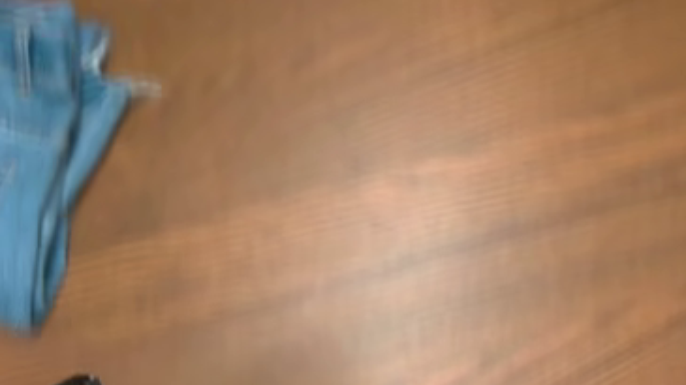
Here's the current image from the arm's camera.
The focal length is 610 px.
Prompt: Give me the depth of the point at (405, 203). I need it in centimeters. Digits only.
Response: 49.1

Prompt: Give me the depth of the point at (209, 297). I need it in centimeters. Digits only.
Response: 46.8

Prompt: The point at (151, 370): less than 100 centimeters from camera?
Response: Yep.

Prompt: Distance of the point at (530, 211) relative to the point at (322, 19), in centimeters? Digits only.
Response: 24.4

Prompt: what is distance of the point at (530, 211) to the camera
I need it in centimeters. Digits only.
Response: 49.1

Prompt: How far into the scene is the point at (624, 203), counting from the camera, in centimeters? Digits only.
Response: 49.4

